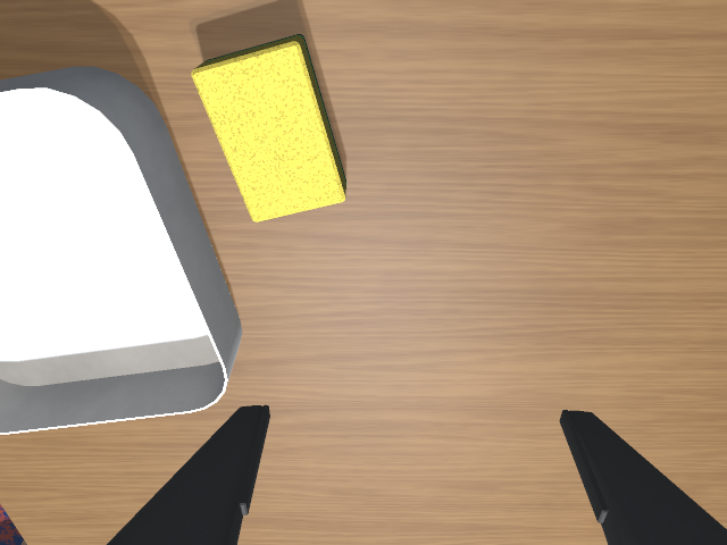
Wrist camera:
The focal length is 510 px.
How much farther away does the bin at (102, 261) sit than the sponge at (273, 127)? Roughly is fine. 8 centimetres
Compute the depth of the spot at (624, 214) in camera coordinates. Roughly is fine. 37 centimetres
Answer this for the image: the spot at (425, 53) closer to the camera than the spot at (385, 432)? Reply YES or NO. YES
